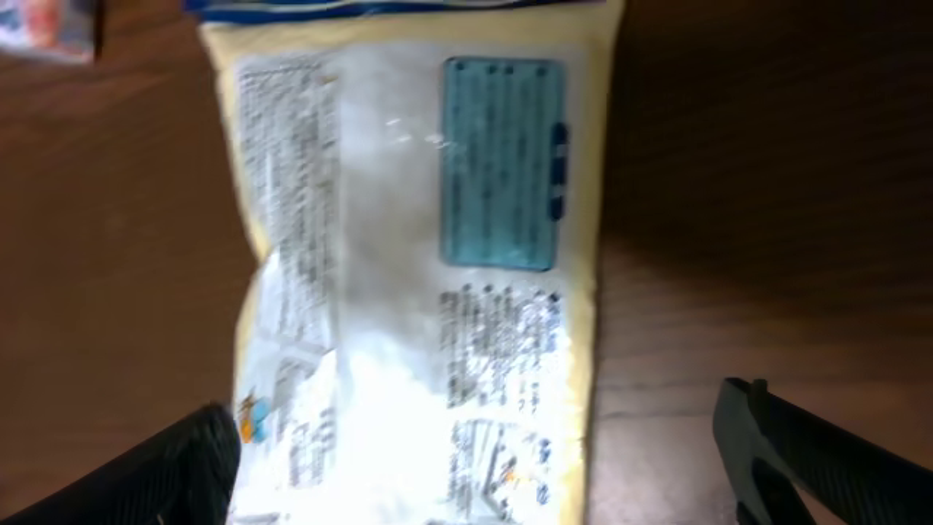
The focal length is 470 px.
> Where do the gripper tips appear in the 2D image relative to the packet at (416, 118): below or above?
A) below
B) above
A
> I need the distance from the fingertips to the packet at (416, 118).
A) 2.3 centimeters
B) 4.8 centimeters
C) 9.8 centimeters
C
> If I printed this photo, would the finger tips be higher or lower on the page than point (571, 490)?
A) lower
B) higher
B
